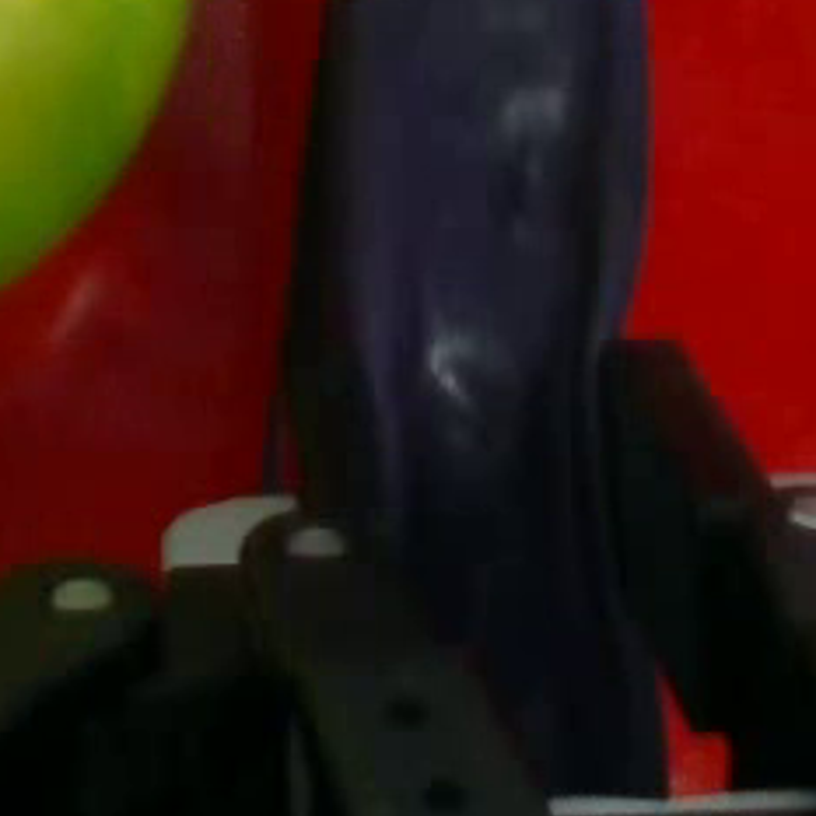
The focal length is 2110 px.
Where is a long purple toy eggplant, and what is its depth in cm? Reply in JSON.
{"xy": [481, 103], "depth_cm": 18.6}
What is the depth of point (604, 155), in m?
0.188
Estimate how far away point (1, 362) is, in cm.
24.6
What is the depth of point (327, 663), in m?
0.126
